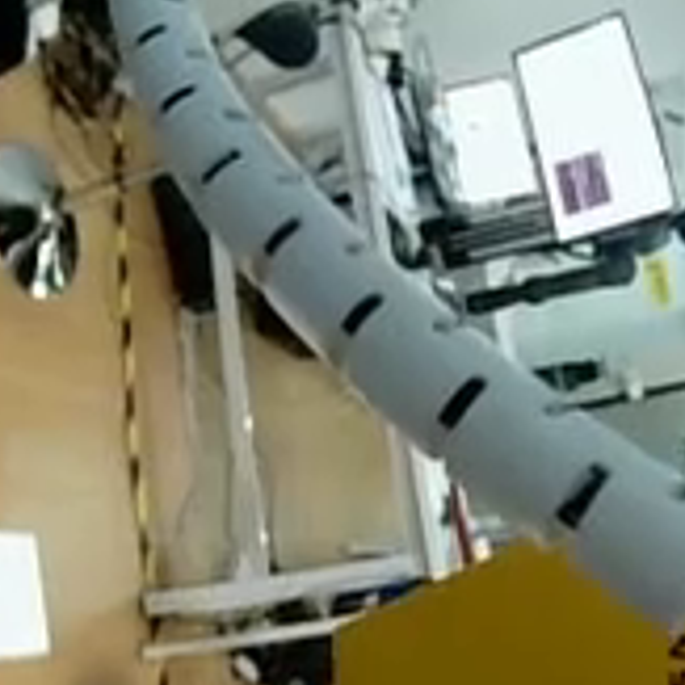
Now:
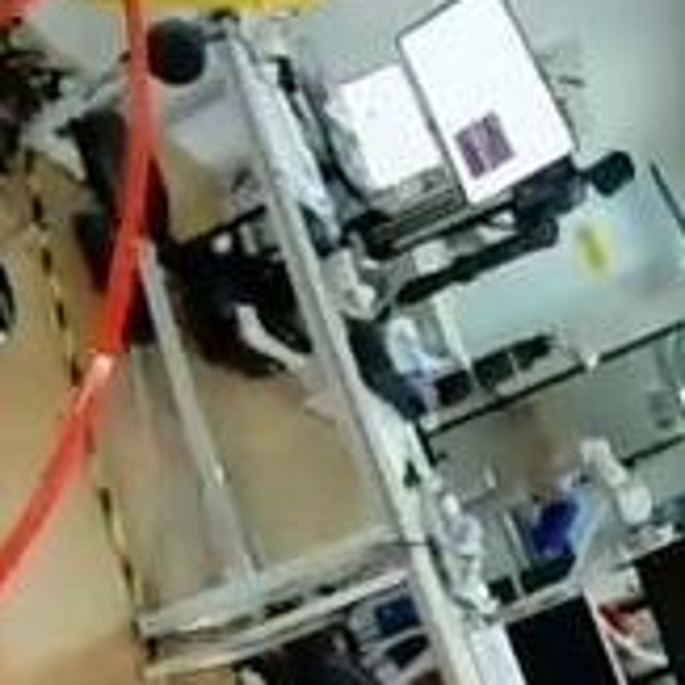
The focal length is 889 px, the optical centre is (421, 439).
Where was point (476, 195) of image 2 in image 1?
[565, 230]
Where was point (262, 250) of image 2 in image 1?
hidden
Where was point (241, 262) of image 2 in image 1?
hidden
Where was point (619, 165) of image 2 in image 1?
out of view
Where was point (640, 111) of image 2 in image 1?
out of view
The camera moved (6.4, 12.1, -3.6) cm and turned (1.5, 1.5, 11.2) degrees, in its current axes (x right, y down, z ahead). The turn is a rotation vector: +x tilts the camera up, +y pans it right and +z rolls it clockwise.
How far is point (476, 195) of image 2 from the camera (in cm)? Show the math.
Match in image 1: (565, 230)
Lens distortion: too large to triangulate
Estimated depth ≈ 242.1 cm
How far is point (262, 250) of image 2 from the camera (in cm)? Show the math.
Match in image 1: hidden, so can't triangulate
Estimated depth ≈ 319.9 cm
